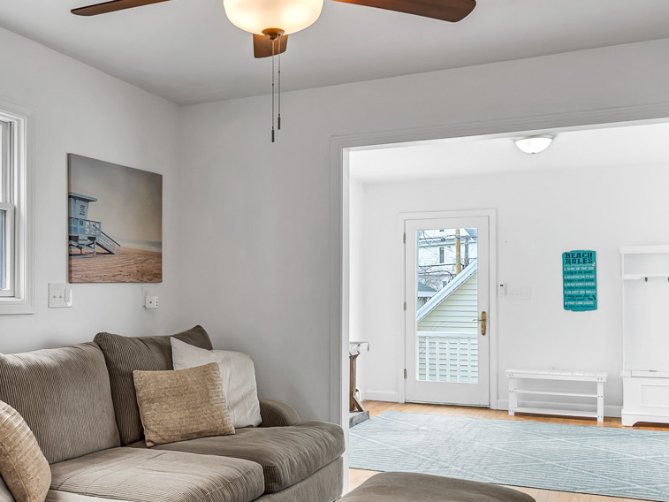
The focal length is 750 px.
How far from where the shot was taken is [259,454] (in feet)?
11.0

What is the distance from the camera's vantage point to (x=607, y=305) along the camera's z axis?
7.48 m

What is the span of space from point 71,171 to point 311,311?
1.63 metres

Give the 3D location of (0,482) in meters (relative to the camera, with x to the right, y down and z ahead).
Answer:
(-1.14, 0.79, 2.39)

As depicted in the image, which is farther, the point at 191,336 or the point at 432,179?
the point at 432,179

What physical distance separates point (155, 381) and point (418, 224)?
4.99 meters

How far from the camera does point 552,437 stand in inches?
253

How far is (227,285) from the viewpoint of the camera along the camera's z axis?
476 centimetres

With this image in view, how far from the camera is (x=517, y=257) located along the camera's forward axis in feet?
25.7

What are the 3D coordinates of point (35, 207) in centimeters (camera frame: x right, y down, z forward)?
(-152, -21, 363)

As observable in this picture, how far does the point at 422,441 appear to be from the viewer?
6093mm

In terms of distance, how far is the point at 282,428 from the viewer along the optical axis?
393cm

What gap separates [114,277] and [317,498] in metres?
1.68

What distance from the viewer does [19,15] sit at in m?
3.32

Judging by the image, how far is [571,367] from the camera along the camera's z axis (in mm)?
7541

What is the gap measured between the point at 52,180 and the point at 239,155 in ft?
4.46

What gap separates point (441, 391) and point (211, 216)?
411cm

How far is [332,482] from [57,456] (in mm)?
1582

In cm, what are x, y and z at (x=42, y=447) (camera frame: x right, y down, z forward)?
(-123, 82, 297)
